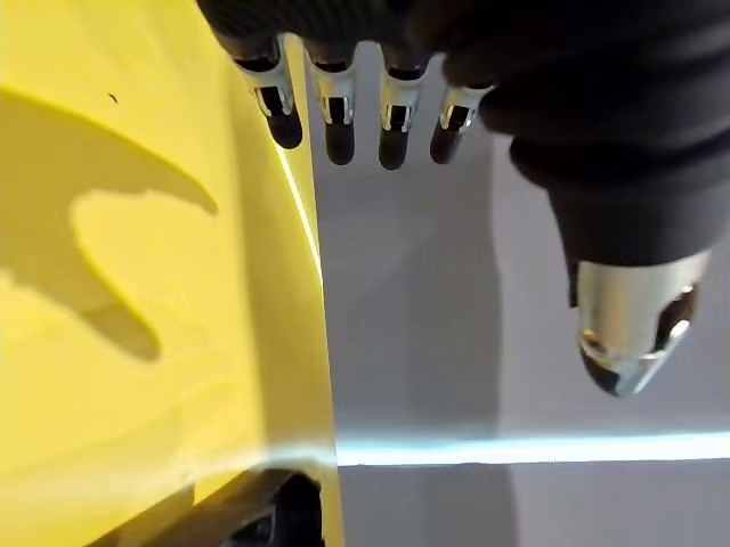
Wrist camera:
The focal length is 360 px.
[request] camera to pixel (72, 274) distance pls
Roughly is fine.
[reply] 15 centimeters
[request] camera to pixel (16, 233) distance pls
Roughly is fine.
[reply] 13 centimeters
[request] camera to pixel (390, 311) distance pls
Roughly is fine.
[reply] 74 centimeters
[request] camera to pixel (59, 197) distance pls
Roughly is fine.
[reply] 15 centimeters
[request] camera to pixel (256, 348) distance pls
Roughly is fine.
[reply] 29 centimeters
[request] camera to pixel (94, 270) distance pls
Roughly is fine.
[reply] 16 centimeters
